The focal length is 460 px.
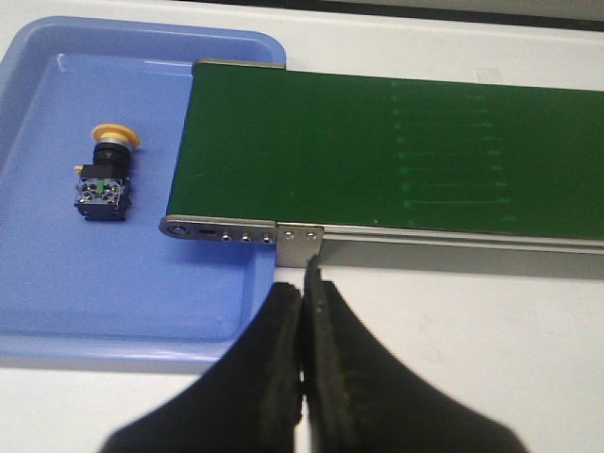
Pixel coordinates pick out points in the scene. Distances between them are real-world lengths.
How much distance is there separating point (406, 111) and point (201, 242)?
201 millimetres

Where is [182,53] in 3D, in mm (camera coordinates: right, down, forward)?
(-124, -157, 479)

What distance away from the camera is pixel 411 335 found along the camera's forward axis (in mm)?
359

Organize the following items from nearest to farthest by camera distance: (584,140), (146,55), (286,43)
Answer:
(584,140) → (146,55) → (286,43)

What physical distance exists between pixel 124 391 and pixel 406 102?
30.9 cm

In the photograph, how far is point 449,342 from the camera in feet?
1.175

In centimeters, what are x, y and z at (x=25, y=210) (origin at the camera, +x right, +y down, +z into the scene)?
(-23.0, 0.5, 38.7)

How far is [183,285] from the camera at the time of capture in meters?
0.362

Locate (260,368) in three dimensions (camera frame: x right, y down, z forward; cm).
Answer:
(-0.7, 2.7, 7.7)

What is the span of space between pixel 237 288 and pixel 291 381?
28.2 cm

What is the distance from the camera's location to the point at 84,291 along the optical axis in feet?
1.162

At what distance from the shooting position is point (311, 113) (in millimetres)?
378

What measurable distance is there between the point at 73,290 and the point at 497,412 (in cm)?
32.5

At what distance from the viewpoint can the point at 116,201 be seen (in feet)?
1.205

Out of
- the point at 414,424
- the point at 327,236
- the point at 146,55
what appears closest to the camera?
the point at 414,424

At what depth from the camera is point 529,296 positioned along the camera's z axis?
381 mm

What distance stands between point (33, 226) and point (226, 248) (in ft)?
0.515

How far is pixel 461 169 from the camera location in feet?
1.175

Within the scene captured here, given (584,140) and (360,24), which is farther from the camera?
(360,24)

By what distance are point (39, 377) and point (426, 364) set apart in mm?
276

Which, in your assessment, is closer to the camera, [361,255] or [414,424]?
[414,424]

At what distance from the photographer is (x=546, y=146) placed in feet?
1.227

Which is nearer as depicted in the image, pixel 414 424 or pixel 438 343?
pixel 414 424
